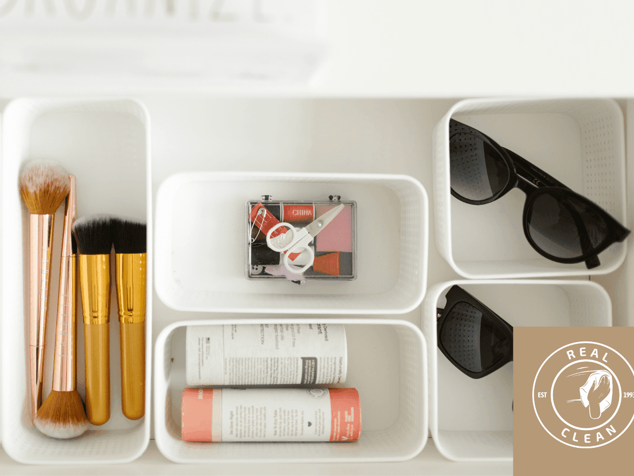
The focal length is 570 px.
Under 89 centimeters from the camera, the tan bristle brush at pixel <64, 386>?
yes
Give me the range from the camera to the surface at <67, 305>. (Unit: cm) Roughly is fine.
40 centimeters
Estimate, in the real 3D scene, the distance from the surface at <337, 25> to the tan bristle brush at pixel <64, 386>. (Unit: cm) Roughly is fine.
30 centimeters
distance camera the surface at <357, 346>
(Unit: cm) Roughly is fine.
43 centimeters
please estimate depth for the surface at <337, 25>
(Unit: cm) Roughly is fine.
34 centimeters
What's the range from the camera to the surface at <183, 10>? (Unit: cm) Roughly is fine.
27 centimeters
